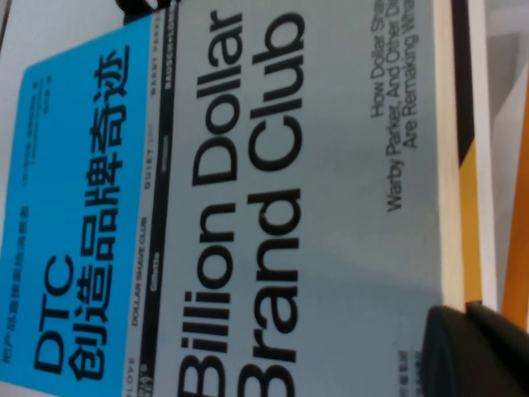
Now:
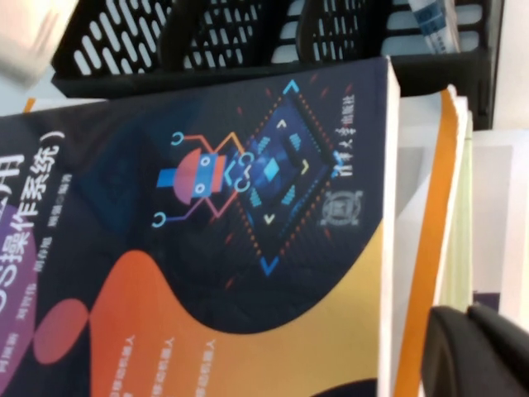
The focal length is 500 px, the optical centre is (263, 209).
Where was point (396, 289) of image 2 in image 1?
[498, 197]
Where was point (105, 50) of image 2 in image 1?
out of view
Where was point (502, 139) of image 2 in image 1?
out of view
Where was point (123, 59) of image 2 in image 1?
out of view
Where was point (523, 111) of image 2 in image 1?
out of view
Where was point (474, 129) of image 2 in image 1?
out of view
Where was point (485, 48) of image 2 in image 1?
out of view
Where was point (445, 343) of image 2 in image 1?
on the gripper
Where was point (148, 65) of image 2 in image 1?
out of view
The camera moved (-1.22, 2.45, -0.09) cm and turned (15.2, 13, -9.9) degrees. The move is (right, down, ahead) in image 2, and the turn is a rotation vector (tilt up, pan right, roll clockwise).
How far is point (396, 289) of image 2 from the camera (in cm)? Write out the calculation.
In image 1: (498, 197)
Lens distortion: small
Without the rotation = (498, 197) rotated by (-15.2, -13, 9.9) degrees = (364, 358)
Parallax in y = 358 - 289 = 69 px
Pixels from centre = 358 - 209 = 149 px
Depth = (focal length × move down - pixels from centre × move ahead) / parallax = (500 × 2.45 - 149 × (-0.09)) / 69 = (1225 - (-13.41)) / 69 = 1238.41 / 69 = 17.9 cm
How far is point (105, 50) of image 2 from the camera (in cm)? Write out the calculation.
In image 1: out of view, so can't triangulate
Depth ≈ 34.1 cm
